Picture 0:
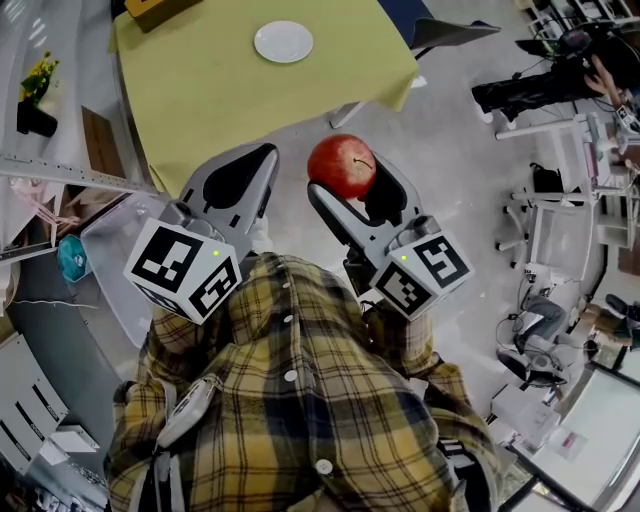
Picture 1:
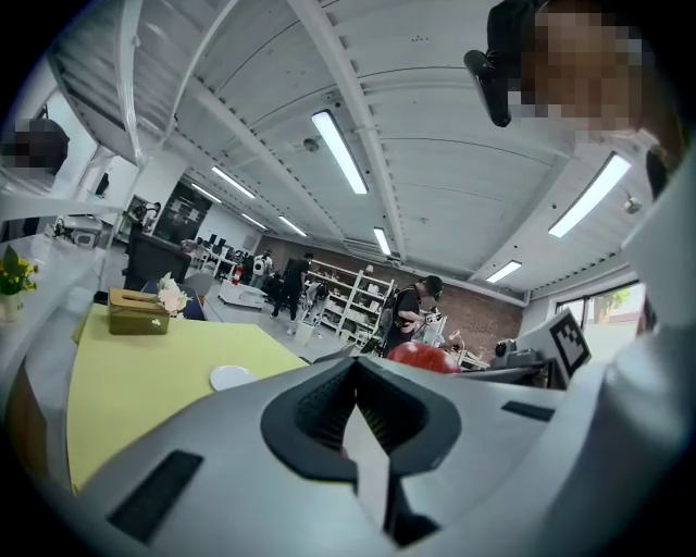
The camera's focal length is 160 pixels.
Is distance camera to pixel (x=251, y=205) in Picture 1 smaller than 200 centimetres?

No.

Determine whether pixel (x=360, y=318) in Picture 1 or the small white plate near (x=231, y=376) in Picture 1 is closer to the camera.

The small white plate near (x=231, y=376) in Picture 1.

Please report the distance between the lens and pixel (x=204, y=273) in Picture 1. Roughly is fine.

Approx. 140 centimetres.

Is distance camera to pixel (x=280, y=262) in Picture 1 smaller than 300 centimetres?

No.

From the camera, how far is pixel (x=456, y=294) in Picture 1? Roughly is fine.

Approx. 425 centimetres.

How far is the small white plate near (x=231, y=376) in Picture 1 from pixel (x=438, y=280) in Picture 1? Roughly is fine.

Approx. 183 centimetres.

